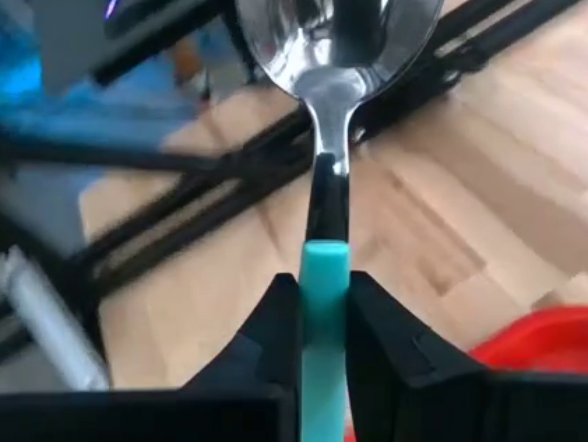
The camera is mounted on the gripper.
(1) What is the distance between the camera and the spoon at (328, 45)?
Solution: 0.112 meters
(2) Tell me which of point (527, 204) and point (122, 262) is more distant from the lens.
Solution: point (122, 262)
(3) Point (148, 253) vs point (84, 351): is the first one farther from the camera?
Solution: yes
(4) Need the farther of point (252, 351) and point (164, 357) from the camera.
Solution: point (164, 357)
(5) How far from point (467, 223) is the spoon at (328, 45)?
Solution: 0.288 meters
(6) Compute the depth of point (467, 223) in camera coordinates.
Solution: 0.366 meters
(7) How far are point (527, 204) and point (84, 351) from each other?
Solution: 0.382 meters
